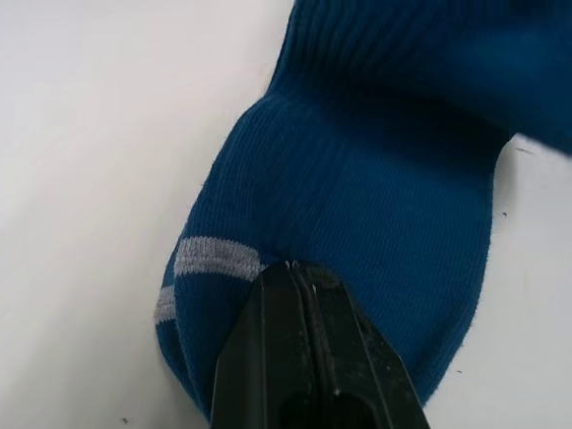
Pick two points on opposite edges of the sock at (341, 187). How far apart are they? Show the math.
Actual span ≈ 7.4 cm
Edge pixels: (232, 132), (485, 261)
Span in pixels = √((485 - 232)² + (261 - 132)²) = 284 px
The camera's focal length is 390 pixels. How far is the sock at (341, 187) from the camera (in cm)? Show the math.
Depth = focal length × actual span / span in pixels = 390 × 7.4 / 284 = 10.2 cm
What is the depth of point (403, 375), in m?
0.061
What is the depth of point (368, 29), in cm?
9.0
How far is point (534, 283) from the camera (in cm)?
10.5
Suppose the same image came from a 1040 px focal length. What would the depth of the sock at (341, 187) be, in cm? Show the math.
Depth = focal length × actual span / span in pixels = 1040 × 7.4 / 284 = 27.1 cm
